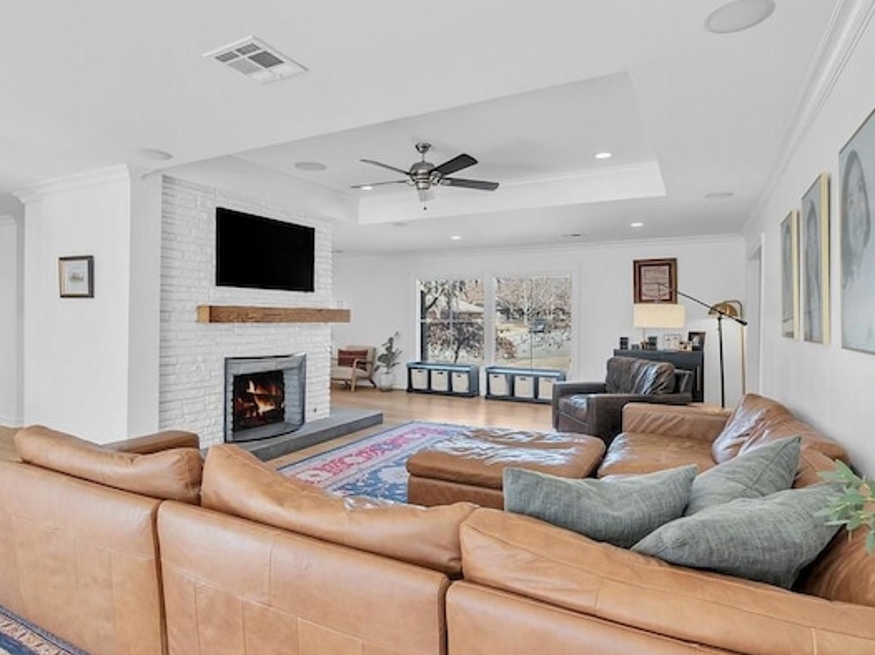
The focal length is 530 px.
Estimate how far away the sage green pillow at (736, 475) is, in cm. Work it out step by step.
Edges: (690, 490), (799, 459)
Actual size ≈ 34.1 cm
Apparent size = √((799 - 690)² + (490 - 459)²) = 113 px
Distance from the camera = focal length × actual size / apparent size = 530 × 34.1 / 113 = 159.9 cm
